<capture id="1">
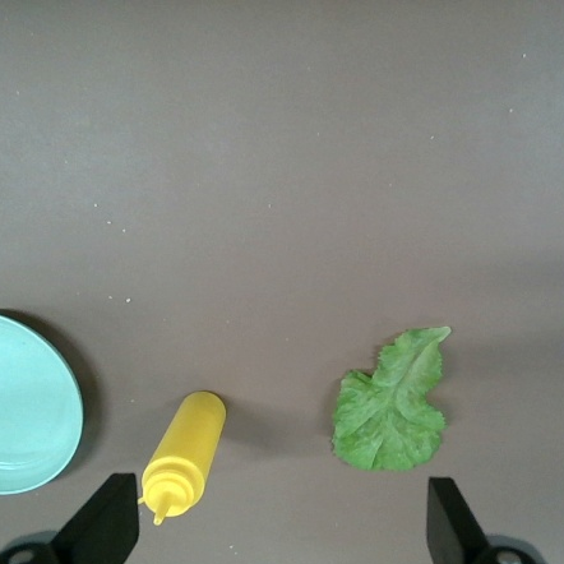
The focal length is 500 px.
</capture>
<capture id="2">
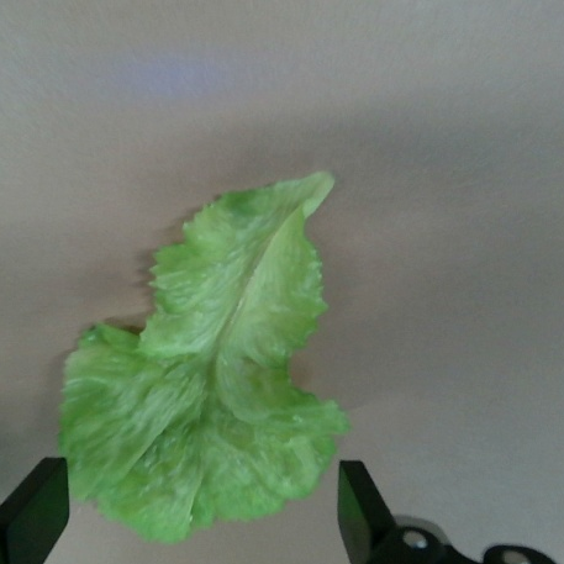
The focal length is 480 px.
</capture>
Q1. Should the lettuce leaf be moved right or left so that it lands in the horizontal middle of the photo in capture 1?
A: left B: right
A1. A

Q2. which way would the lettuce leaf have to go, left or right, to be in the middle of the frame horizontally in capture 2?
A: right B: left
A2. A

